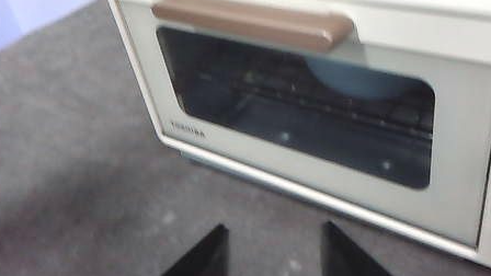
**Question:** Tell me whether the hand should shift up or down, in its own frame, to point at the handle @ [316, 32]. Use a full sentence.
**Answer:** In gripper coordinates, the vertical direction toward the handle @ [316, 32] is up.

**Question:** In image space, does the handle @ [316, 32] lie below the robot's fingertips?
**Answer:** No.

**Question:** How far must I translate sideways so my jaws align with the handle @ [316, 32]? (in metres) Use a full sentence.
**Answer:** Taken left-right from the claw, the handle @ [316, 32] is located 0.022 m to the right.

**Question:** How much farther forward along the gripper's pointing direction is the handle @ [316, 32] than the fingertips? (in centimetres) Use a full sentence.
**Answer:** Moving straight along its axis, the tool tip reaches the level of the handle @ [316, 32] after 15.9 cm.

